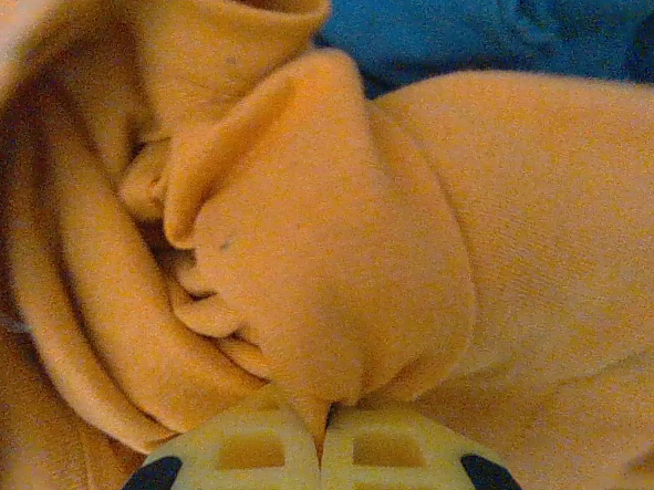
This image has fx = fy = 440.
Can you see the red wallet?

no

How far does the camera sit from the orange t-shirt at pixel (328, 254) (inches)? If it isn't there, say "unknown".

~2.8 inches

